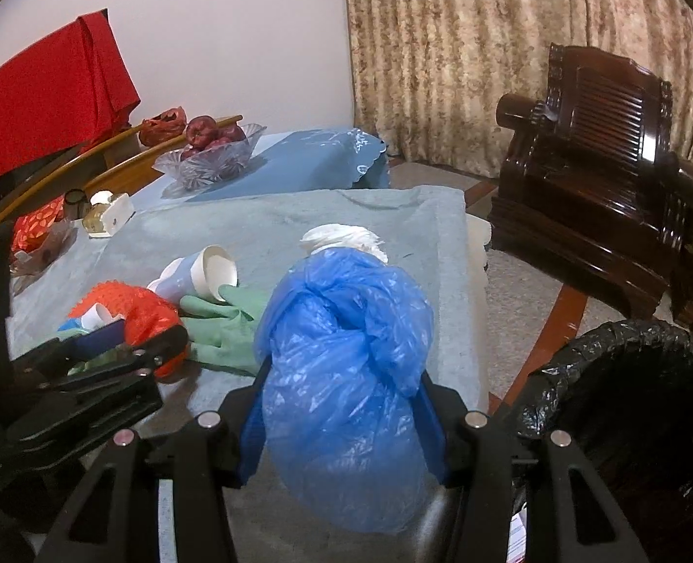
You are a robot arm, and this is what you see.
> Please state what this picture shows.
The picture shows a black gripper holding a crumpled blue plastic bag in front of a table with assorted items on it.
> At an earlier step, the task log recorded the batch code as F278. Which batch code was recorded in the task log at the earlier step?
The recorded batch code was F278.
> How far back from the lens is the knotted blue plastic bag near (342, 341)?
110 mm
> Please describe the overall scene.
The scene is an indoor room in which a black gripper holds a blue plastic bag near a cloth-covered table bearing paper cups, a green glove, and red plastic bags. A bowl of red fruit rests towards the back, and a dark wooden chair stands before patterned curtains. A bin with a black liner is at the lower right.
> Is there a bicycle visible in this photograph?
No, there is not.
